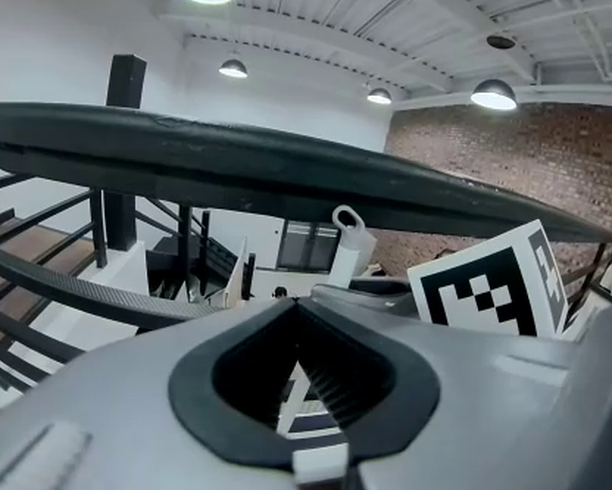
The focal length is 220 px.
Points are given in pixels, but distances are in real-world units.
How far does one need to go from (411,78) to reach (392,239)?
401.3 cm

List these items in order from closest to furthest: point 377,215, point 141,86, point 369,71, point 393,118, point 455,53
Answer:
point 377,215, point 141,86, point 455,53, point 369,71, point 393,118

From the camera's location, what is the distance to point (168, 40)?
2.533 meters

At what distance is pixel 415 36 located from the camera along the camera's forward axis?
7.581 feet

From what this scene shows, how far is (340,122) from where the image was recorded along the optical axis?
5116 mm

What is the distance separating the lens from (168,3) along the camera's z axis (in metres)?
1.800

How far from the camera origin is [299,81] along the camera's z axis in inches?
172.66

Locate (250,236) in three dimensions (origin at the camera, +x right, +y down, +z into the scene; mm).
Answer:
(-1494, -215, 5957)

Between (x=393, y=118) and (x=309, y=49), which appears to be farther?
(x=393, y=118)

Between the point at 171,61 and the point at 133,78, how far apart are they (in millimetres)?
3826

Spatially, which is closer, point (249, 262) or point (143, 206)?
point (143, 206)

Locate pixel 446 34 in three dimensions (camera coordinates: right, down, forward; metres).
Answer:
(2.161, -2.901, 2.024)

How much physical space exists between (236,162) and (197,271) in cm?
479.7

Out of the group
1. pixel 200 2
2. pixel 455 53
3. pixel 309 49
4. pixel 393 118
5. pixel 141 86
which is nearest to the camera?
pixel 141 86

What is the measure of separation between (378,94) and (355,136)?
1.690 meters

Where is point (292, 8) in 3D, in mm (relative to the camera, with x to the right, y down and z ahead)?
(-159, -3523, 2160)

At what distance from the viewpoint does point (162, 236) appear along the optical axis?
16.344ft

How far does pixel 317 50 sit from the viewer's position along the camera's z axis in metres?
3.710

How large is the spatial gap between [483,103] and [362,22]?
2196 millimetres

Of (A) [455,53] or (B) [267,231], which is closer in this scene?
(A) [455,53]

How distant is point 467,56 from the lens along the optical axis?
2396 millimetres

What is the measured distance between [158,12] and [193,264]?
4730mm

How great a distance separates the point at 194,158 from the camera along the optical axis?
6.20 inches
